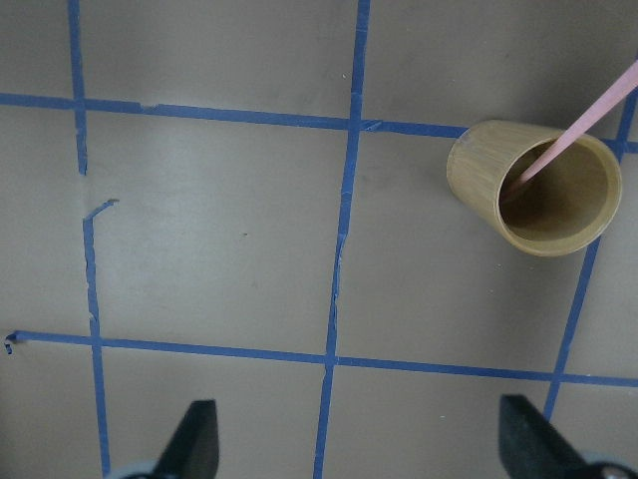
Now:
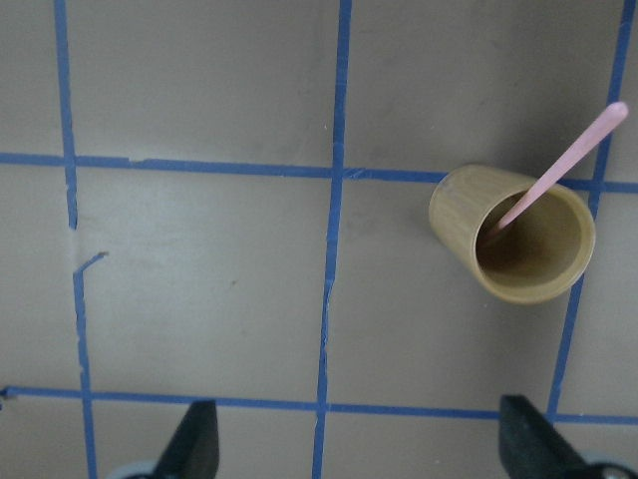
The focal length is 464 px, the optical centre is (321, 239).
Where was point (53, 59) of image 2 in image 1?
out of view
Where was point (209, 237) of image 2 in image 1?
[222, 186]
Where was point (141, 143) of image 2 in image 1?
[153, 86]
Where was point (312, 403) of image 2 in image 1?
[321, 356]
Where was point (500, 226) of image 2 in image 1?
[524, 178]
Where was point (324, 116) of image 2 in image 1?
[343, 62]
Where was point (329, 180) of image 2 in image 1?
[345, 131]
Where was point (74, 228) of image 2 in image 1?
[83, 173]
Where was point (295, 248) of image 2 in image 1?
[309, 201]
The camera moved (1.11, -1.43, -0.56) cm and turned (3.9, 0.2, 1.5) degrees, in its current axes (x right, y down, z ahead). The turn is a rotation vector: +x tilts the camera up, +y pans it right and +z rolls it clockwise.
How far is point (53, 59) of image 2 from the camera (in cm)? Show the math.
Match in image 1: out of view, so can't triangulate
Estimated depth ~ 40.3 cm
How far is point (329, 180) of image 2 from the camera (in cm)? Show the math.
Match in image 1: (345, 131)
Lens distortion: small
With the camera's turn undone = (345, 131) rotated by (-3.9, -0.2, -1.5) degrees = (341, 163)
Disparity in y = 163 - 180 = -17 px
Pixels from centre = 163 - 239 = -76 px
Depth = (focal length * move down - pixels from centre * move ahead) / disparity = (464 * (-1.43) - (-76) * (-0.56)) / (-17) = (-663.52 - 42.56) / (-17) = -706.08 / (-17) = 41.5 cm
